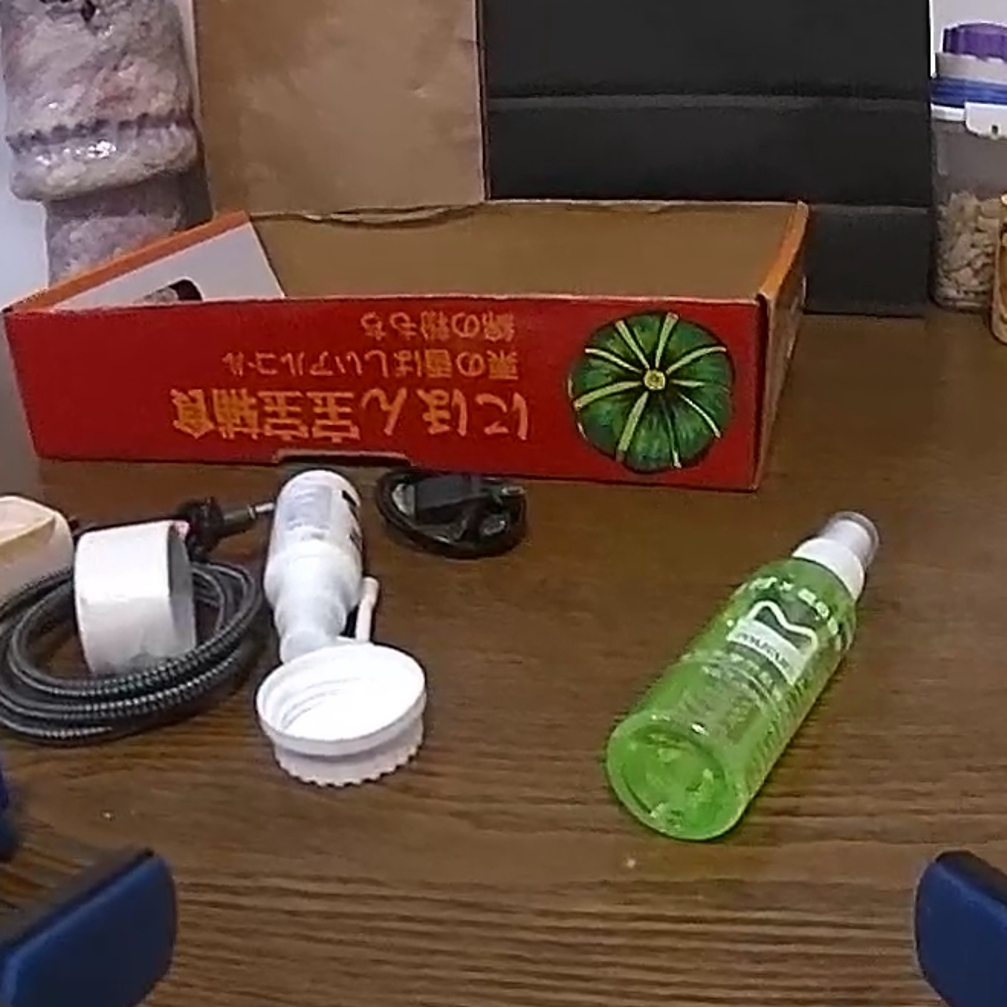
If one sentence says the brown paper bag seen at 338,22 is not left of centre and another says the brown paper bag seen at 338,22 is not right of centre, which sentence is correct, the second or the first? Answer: the second
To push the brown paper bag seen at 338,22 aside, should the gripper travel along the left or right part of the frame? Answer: left
